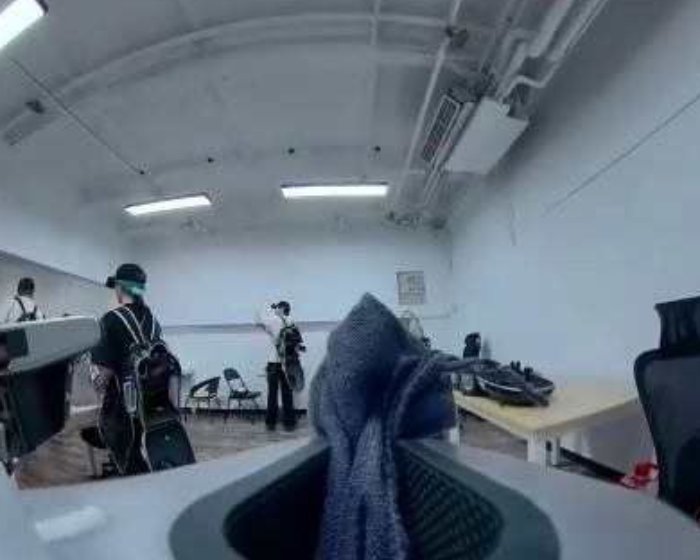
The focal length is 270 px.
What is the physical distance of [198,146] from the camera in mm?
3015

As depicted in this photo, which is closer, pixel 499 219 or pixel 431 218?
pixel 499 219

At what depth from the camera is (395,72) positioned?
2.264 meters

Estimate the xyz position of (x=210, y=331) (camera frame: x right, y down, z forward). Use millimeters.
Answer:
(-2421, 859, 4380)

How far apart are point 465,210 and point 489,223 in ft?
2.465

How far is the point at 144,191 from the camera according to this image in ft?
11.573

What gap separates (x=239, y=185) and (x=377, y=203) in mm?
2226

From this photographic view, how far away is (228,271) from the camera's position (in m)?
4.626

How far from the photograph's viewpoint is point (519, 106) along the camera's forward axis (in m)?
1.985

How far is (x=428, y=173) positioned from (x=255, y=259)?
3.173 meters

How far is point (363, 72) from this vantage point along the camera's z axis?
227.4 cm

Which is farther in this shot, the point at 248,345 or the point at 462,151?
the point at 248,345

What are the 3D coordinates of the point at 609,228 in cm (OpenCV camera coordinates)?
(183.7, -40.3, 145.8)

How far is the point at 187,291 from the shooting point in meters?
4.503

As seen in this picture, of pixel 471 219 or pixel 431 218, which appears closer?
pixel 471 219

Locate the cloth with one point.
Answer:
[363, 472]

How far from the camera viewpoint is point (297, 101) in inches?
101.97

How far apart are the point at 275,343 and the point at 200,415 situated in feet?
6.558
